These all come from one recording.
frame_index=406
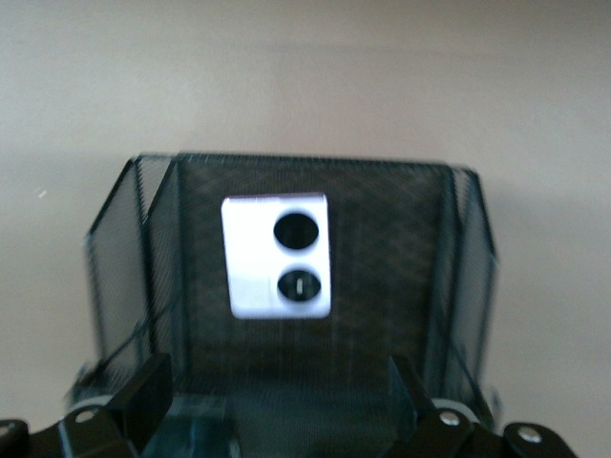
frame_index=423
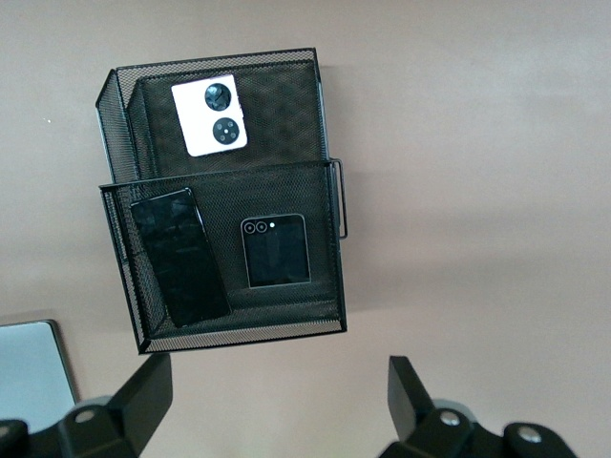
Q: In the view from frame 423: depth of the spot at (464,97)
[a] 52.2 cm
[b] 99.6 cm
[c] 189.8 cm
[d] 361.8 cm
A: a
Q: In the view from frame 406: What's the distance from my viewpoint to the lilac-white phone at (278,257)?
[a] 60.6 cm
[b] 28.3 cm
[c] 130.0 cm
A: b
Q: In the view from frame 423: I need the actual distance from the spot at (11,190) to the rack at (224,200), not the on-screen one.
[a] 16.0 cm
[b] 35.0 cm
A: b
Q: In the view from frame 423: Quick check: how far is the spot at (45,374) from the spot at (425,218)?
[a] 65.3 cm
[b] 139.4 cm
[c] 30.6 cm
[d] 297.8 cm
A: a
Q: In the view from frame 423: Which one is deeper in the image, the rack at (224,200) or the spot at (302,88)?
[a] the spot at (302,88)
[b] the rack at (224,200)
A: a
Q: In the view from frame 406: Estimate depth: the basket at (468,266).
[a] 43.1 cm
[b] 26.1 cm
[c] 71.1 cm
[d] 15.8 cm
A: b
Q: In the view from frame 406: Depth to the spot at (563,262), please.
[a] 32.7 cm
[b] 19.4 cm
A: a
